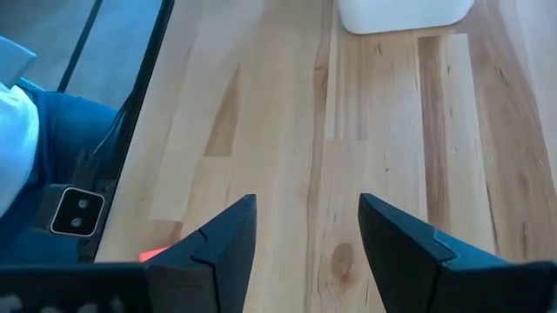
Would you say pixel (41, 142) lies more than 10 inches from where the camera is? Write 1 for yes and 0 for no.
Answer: 1
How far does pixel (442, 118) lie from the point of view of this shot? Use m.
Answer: 0.249 meters
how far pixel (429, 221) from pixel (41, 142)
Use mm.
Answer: 843 millimeters
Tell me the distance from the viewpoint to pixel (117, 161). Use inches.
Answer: 12.8 inches
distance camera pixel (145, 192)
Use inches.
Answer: 11.9 inches
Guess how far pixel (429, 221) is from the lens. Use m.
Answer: 0.223 meters
